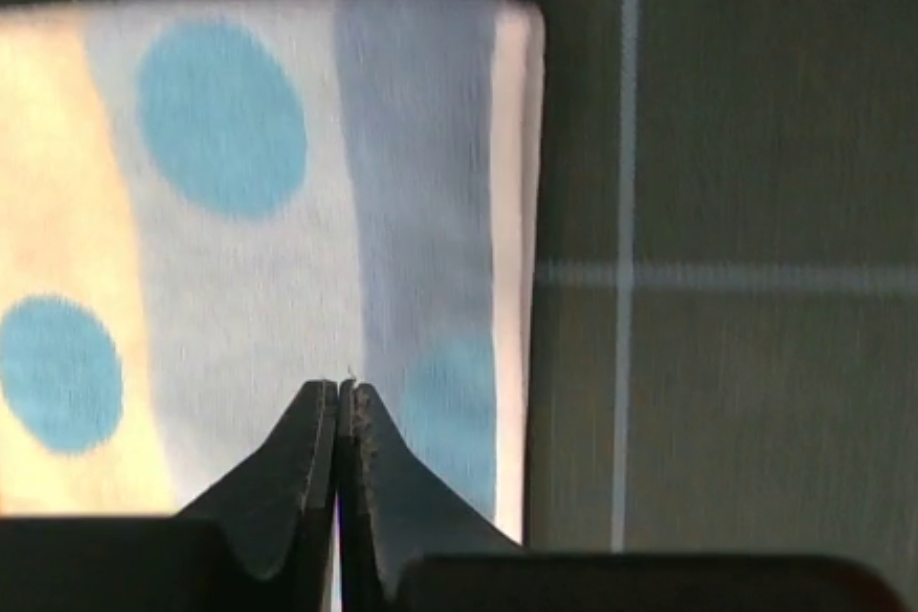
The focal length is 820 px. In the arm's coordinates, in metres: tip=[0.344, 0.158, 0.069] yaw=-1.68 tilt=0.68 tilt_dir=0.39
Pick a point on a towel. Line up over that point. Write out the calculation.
Towel: pixel (34, 258)
Where the gripper would land: (412, 329)
Error right in the image ~ -0.106 m
Error up in the image ~ 0.009 m
Image right, in the arm's axes = (cos(yaw), sin(yaw)) = (cos(-1.68), sin(-1.68)) = (-0.109, -0.994)
Image up, in the arm's axes = (-sin(yaw), cos(yaw)) = (0.994, -0.109)
Move = error right * image right + error up * image up = -0.106 * (-0.109, -0.994) + 0.009 * (0.994, -0.109) = (0.020, 0.104) m
New position = tip + move = (0.344, 0.158) + (0.020, 0.104) = (0.364, 0.262) m
Length of the move = sqrt(0.020**2 + 0.104**2) = 0.106 m
Already lined up (within 0.02 m)? 0.106 >= 0.02, so no
